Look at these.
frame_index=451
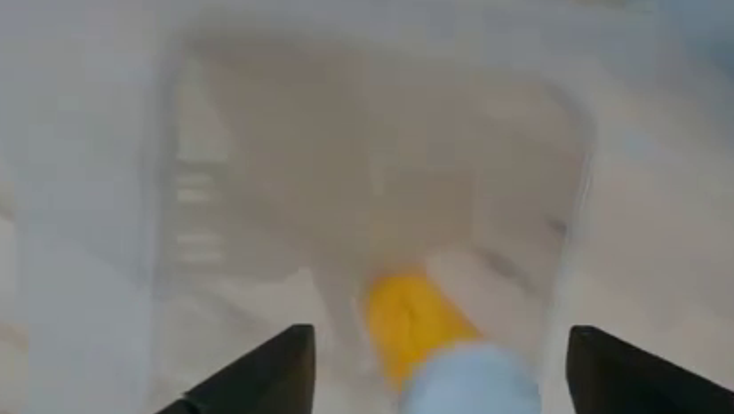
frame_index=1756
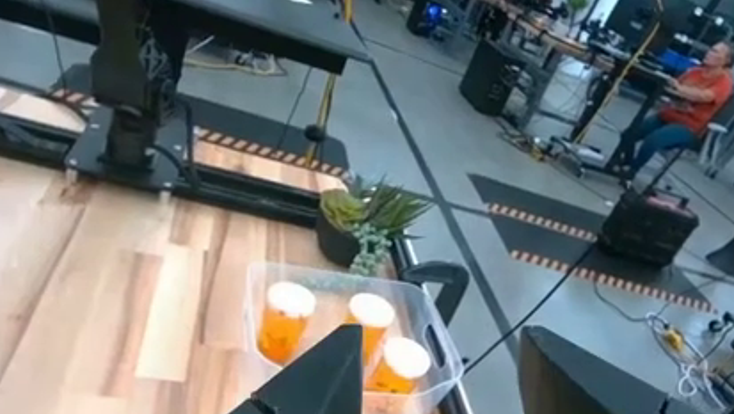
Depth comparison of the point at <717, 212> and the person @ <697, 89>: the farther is the point at <717, 212>.
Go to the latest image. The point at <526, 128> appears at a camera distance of 5.127 metres.
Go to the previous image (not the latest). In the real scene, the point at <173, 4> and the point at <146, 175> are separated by 0.043 metres, point to point.
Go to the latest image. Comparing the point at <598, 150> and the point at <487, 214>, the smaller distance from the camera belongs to the point at <487, 214>.
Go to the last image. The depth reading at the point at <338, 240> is 0.720 metres.
